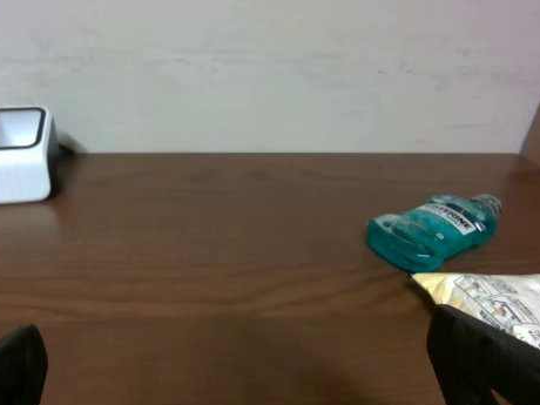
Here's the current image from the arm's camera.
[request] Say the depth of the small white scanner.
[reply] ~441 mm
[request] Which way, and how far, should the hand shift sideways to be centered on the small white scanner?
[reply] left 247 mm
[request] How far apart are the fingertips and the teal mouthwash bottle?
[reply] ~329 mm
